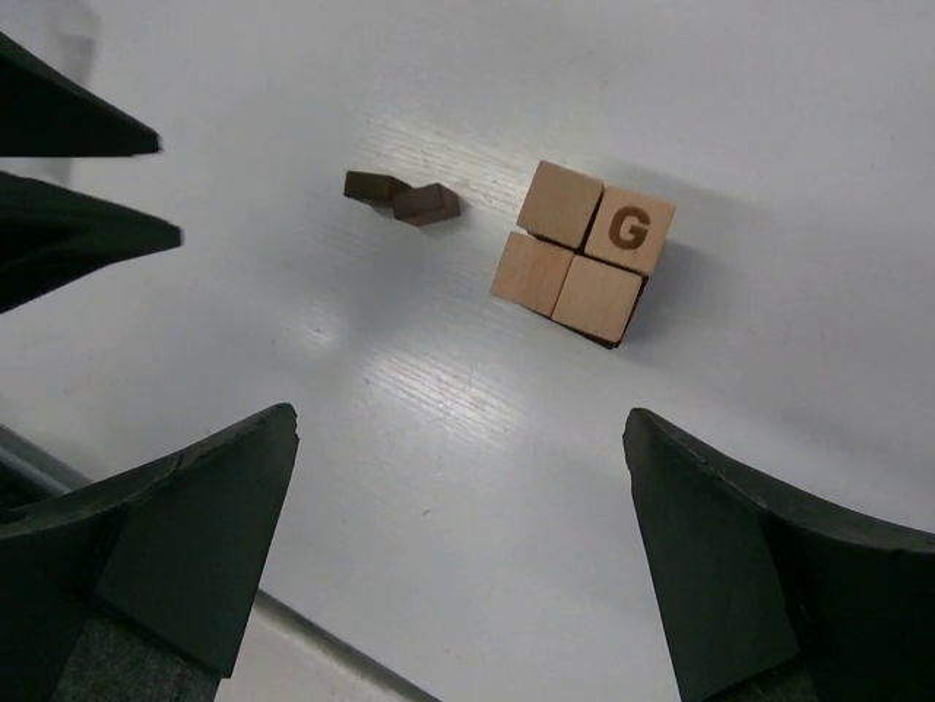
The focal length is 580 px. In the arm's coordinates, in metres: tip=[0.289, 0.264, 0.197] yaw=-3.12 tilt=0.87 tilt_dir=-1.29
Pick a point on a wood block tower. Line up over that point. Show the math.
Wood block tower: pixel (585, 262)
Spot straight below the gripper: (569, 366)
Error right in the image ≈ 0.017 m
Error up in the image ≈ 0.050 m
Image right, in the arm's axes = (cos(yaw), sin(yaw)) = (cos(-3.12), sin(-3.12)) = (-1.000, -0.022)
Image up, in the arm's axes = (-sin(yaw), cos(yaw)) = (0.022, -1.000)
Move = error right * image right + error up * image up = 0.017 * (-1.000, -0.022) + 0.050 * (0.022, -1.000) = (-0.016, -0.050) m
Target = tip + move = (0.289, 0.264) + (-0.016, -0.050) = (0.273, 0.214) m
Distance to move = sqrt((-0.016)^2 + (-0.050)^2) = 0.052 m
Lined up already (within 0.02 m)? 0.052 >= 0.02, so no
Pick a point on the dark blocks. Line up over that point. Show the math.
Dark blocks: pixel (403, 199)
Spot straight below the gripper: (569, 366)
Error right in the image ≈ -0.086 m
Error up in the image ≈ 0.092 m
Image right, in the arm's axes = (cos(yaw), sin(yaw)) = (cos(-3.12), sin(-3.12)) = (-1.000, -0.022)
Image up, in the arm's axes = (-sin(yaw), cos(yaw)) = (0.022, -1.000)
Move = error right * image right + error up * image up = -0.086 * (-1.000, -0.022) + 0.092 * (0.022, -1.000) = (0.088, -0.090) m
Target = tip + move = (0.289, 0.264) + (0.088, -0.090) = (0.377, 0.174) m
Distance to move = sqrt(0.088^2 + (-0.090)^2) = 0.126 m
Lined up already (within 0.02 m)? 0.126 >= 0.02, so no
